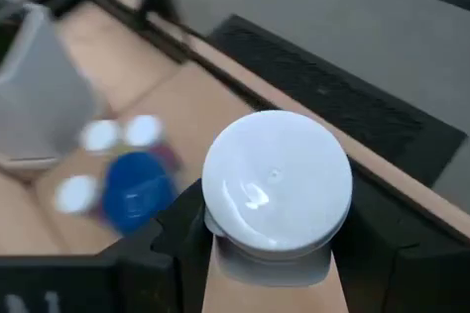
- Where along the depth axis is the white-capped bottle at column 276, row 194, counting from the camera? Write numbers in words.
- Eighty-one millimetres.
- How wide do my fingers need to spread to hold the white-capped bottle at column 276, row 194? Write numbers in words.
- Thirty-seven millimetres.
